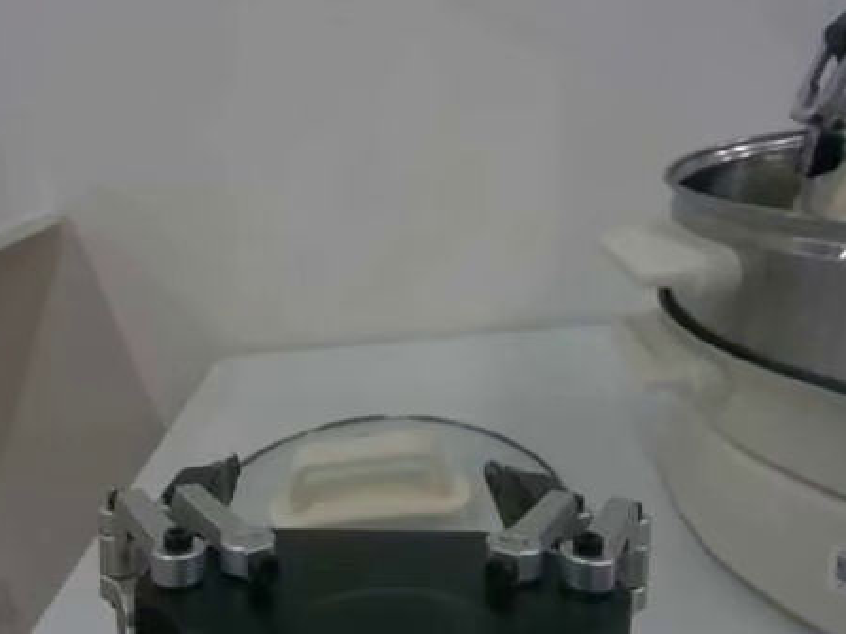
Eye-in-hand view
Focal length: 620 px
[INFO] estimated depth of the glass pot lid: 419 millimetres
